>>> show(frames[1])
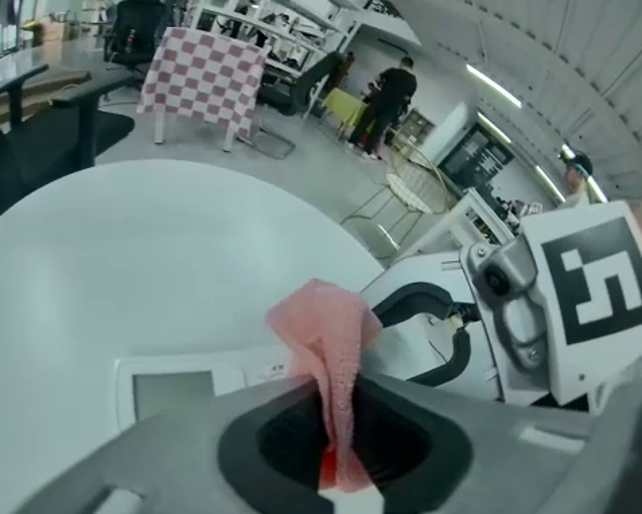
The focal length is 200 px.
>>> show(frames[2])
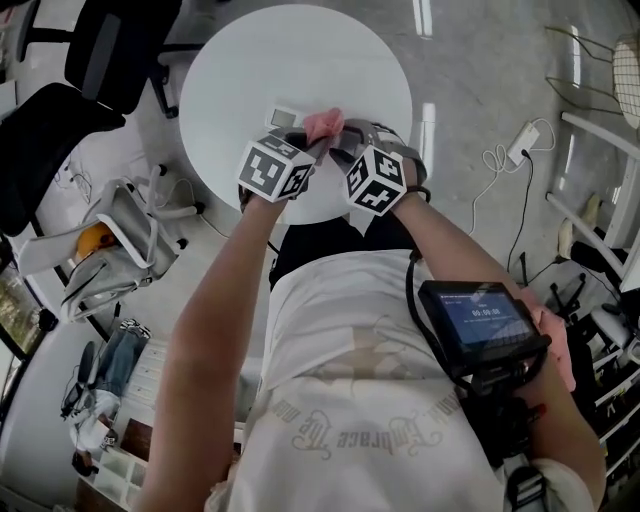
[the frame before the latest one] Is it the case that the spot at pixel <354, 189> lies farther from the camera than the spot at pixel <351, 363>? yes
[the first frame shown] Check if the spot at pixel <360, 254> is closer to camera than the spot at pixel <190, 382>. no
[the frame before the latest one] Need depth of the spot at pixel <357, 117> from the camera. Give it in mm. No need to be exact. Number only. 2805
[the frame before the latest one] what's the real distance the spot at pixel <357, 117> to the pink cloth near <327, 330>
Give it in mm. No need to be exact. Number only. 3529
